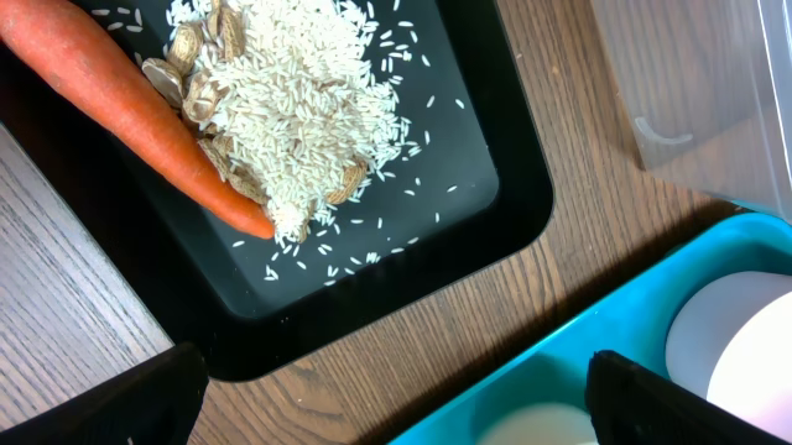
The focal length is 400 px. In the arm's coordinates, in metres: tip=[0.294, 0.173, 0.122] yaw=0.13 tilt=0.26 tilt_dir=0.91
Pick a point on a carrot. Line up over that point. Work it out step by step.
Carrot: at (53, 36)
Spot straight below the gripper: (353, 223)
Gap right in the image ≈ -0.109 m
Gap up in the image ≈ 0.083 m
Image right, in the arm's axes = (cos(yaw), sin(yaw)) = (cos(0.13), sin(0.13)) = (0.992, 0.130)
Image up, in the arm's axes = (-sin(yaw), cos(yaw)) = (-0.130, 0.992)
Move = gap right × image right + gap up × image up = -0.109 × (0.992, 0.130) + 0.083 × (-0.130, 0.992) = (-0.119, 0.068) m
Target = tip + move = (0.294, 0.173) + (-0.119, 0.068) = (0.175, 0.241) m
Length of the move = √((-0.119)² + 0.068²) = 0.137 m
Lined up before moving (within 0.02 m)? 0.137 ≥ 0.02, so no
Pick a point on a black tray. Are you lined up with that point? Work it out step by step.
Black tray: at (256, 325)
Spot straight below the gripper: (353, 223)
Gap right in the image ≈ -0.054 m
Gap up in the image ≈ -0.056 m
Image right, in the arm's axes = (cos(yaw), sin(yaw)) = (cos(0.13), sin(0.13)) = (0.992, 0.130)
Image up, in the arm's axes = (-sin(yaw), cos(yaw)) = (-0.130, 0.992)
Move = gap right × image right + gap up × image up = -0.054 × (0.992, 0.130) + (-0.056) × (-0.130, 0.992) = (-0.046, -0.063) m
Target = tip + move = (0.294, 0.173) + (-0.046, -0.063) = (0.248, 0.110) m
Length of the move = √((-0.046)² + (-0.063)²) = 0.078 m
Lined up (within 0.02 m)? 0.078 ≥ 0.02, so no
